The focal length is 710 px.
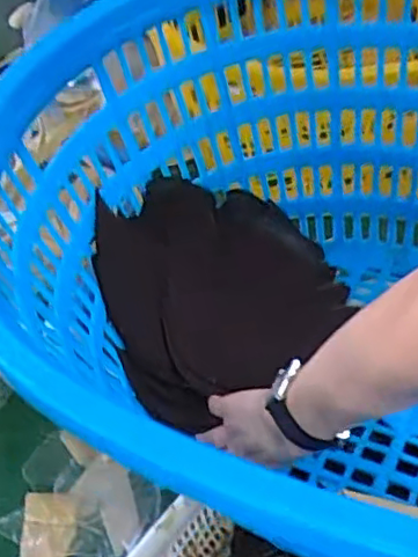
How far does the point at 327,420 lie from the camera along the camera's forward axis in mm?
426

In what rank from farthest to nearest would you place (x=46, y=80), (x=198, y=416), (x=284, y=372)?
(x=198, y=416)
(x=46, y=80)
(x=284, y=372)

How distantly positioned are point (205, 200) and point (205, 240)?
0.138ft

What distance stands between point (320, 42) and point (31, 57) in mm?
264

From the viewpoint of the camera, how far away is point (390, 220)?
745 millimetres

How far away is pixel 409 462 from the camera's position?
595 millimetres

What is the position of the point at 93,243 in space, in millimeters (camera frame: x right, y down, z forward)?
(-100, -28, 628)

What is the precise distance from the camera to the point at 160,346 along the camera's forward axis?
655mm

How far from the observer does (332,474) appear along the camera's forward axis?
23.56 inches

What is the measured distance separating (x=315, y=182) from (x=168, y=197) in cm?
15.8

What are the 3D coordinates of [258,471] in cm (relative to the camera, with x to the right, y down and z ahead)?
(2.2, 8.7, 30.7)

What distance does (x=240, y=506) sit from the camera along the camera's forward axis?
0.303 m

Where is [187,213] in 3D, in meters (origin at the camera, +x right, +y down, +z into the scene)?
(-0.021, -0.062, 0.705)

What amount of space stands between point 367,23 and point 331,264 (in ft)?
0.785

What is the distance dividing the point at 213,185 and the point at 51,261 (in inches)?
8.33

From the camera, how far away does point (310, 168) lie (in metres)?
0.732

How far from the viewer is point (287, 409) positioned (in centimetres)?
45.5

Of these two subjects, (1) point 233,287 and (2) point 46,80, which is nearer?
(2) point 46,80

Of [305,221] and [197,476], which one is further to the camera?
[305,221]

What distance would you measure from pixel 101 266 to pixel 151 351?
8.9 cm

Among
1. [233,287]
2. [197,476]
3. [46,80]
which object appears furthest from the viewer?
[233,287]

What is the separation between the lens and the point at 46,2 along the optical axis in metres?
1.079

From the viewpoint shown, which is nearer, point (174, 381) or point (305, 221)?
point (174, 381)
